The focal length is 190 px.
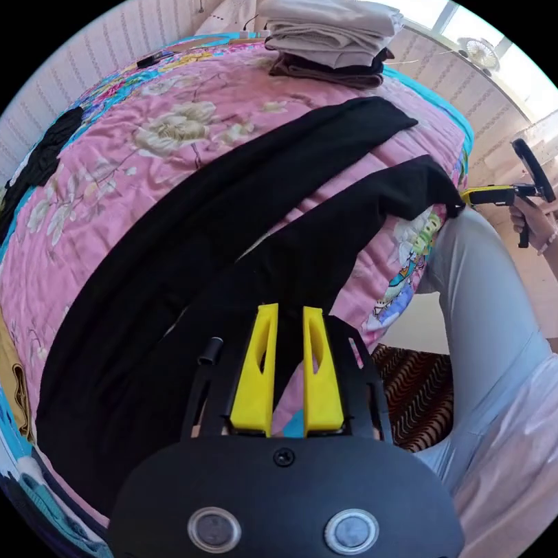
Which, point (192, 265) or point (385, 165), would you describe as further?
point (385, 165)

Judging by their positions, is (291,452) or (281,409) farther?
(281,409)

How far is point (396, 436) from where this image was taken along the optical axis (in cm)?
30.4

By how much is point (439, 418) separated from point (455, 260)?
1.144ft

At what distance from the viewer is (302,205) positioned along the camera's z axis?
0.254 m

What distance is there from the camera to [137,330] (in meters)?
0.191

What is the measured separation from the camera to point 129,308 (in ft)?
0.630

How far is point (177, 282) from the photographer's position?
0.696 ft

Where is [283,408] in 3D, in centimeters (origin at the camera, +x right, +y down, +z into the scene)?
(0.4, 15.5, 20.0)

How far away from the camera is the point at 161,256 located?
0.217m

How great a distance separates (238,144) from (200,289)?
24.2cm

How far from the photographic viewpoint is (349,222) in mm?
224

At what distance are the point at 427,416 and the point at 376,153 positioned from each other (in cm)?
56.1

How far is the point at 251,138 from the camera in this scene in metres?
0.283

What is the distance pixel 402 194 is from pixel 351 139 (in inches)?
5.21

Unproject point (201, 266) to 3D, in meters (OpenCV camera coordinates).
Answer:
(-0.093, -0.016, 0.222)

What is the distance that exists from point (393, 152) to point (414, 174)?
0.223 ft

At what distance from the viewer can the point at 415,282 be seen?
1.072ft

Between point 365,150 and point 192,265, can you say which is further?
point 365,150

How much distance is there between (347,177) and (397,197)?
0.268ft

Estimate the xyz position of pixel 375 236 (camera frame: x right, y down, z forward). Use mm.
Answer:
(135, -63, 253)
